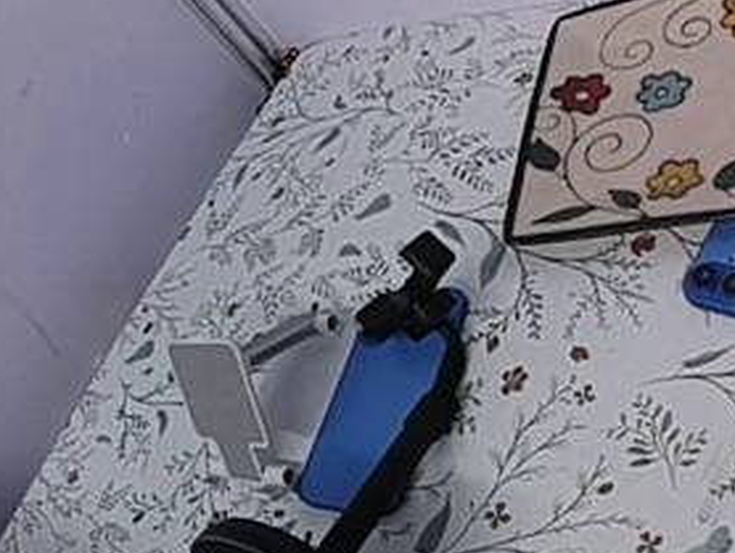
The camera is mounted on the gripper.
What depth does the camera see the spot at pixel (345, 154) at? I need it in mm. No need to be exact. Leave out the unit.
715
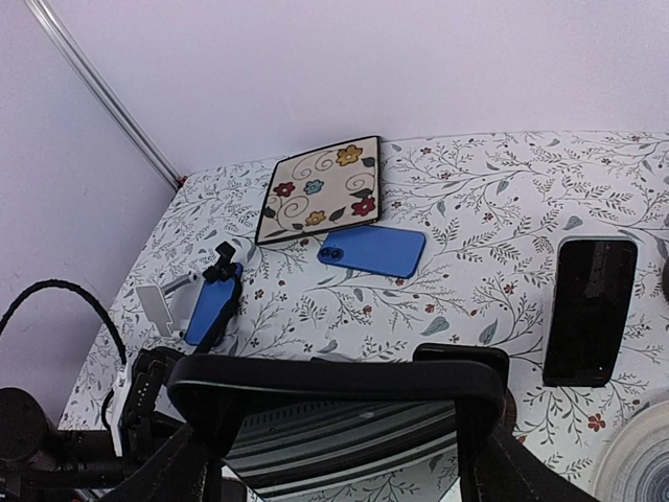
What depth does the camera see the spot at pixel (414, 115) at? I need it in mm. No need to be exact. Leave out the unit.
568
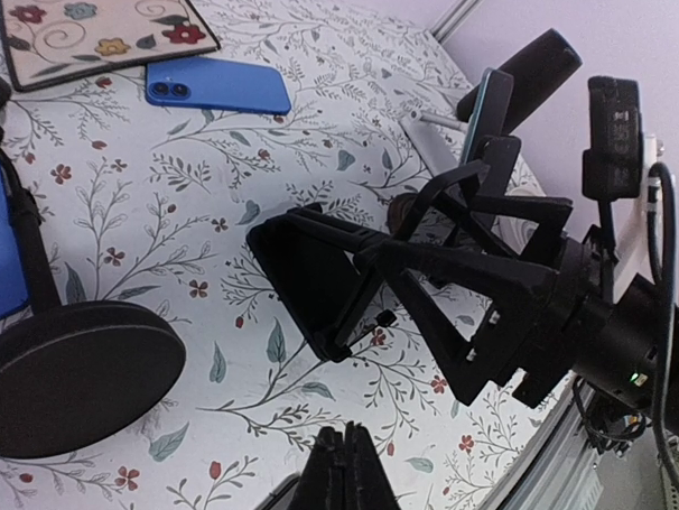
What depth does the camera see the spot at pixel (272, 457) at? I need it in mm. No need to be exact. Leave out the unit.
221
